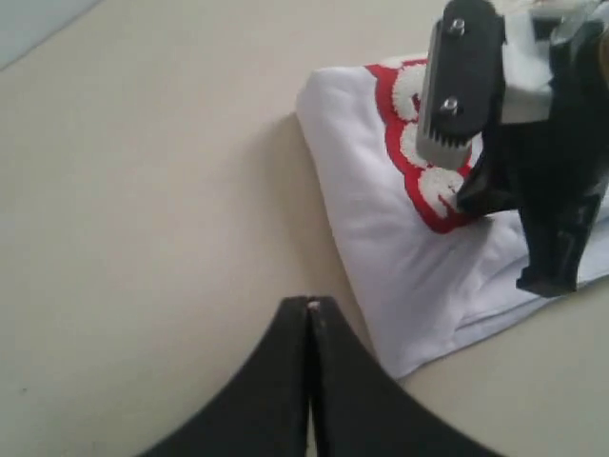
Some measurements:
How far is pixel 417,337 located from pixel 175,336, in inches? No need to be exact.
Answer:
About 6 inches, straight-line.
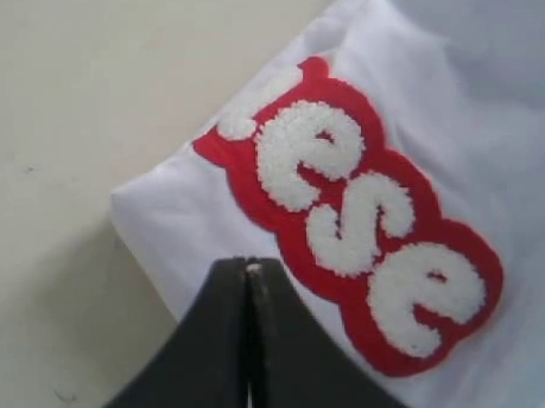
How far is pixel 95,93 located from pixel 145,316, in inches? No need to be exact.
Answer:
About 5 inches, straight-line.
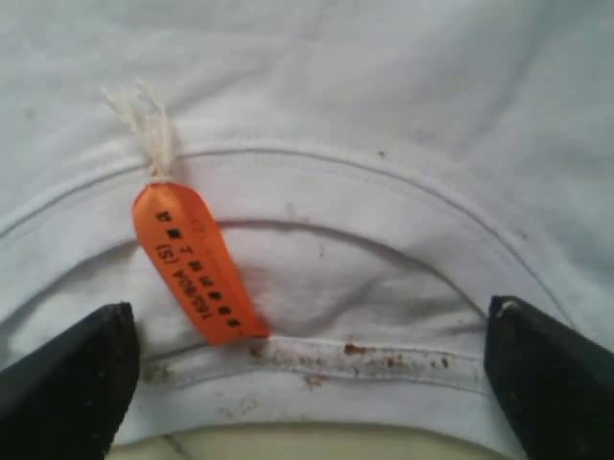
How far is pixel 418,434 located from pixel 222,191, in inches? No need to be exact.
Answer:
About 4 inches, straight-line.
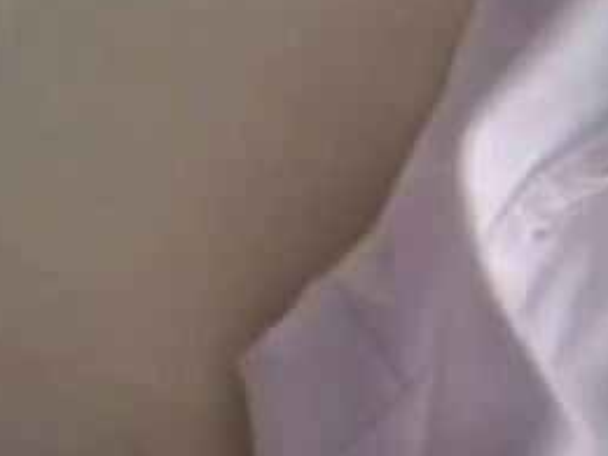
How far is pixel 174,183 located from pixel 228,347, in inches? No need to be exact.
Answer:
About 1 inch, straight-line.
